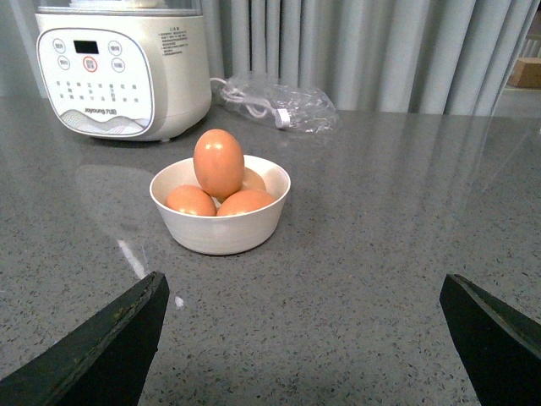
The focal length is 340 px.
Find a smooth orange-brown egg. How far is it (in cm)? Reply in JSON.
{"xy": [187, 199], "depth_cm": 27.1}
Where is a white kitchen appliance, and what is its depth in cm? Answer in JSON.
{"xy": [124, 63], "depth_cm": 40.5}
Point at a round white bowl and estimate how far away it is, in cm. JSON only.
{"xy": [205, 234], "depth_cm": 25.4}
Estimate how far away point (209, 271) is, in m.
0.262
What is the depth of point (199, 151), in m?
0.271
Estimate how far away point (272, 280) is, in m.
0.255
